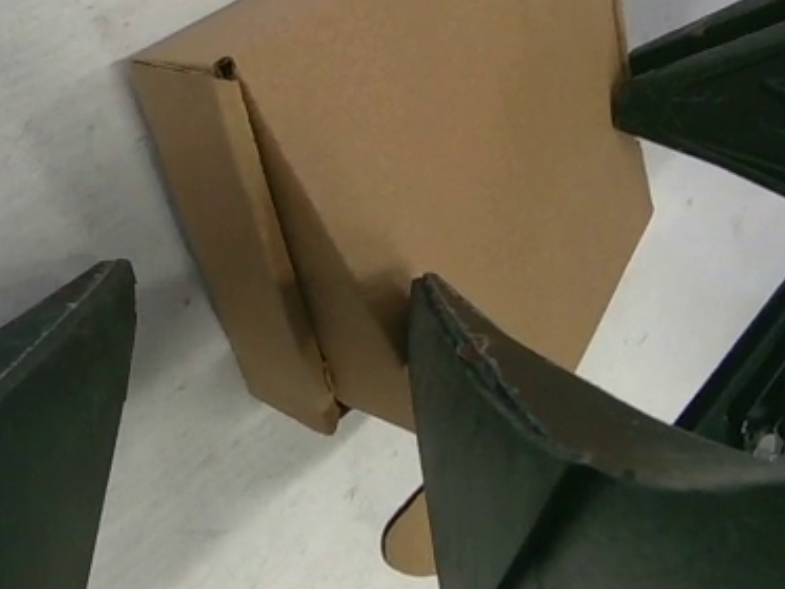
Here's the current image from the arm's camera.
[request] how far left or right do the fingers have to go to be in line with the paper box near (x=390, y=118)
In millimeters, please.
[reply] 22 millimeters right, approximately.
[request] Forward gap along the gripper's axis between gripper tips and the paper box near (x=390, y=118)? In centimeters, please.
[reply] Estimated 2.6 centimeters.
